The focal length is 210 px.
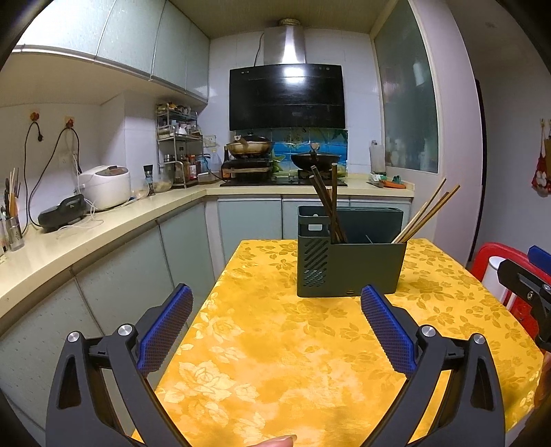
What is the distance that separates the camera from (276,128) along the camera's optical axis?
151.5 centimetres

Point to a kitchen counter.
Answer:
[86, 234]

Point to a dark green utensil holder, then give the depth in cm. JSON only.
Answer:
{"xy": [358, 268], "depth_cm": 36.4}

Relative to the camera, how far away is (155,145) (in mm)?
1171

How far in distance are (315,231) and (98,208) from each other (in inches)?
38.78

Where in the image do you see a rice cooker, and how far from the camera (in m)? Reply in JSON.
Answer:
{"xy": [103, 186], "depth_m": 0.718}

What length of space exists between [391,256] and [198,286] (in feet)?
3.363

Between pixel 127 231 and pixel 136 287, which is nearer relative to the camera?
pixel 127 231

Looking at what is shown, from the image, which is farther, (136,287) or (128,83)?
(128,83)

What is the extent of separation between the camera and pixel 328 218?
1.106 ft

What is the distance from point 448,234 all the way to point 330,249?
867 millimetres

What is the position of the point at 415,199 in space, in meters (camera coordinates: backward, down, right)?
(-0.997, -0.164, 0.784)

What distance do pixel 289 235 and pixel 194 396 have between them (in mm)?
1028

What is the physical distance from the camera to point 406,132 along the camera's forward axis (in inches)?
41.03

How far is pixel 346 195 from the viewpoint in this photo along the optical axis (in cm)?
108.1

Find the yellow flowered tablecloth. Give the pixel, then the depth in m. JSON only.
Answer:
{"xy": [293, 344], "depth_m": 0.284}

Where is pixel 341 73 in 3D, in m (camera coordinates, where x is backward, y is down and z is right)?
(-1.194, -1.140, 0.488)

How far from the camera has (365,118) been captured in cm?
139.9

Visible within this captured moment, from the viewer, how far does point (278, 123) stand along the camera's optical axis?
4.549 feet

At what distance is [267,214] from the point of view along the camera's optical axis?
1160mm

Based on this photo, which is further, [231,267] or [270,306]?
[231,267]
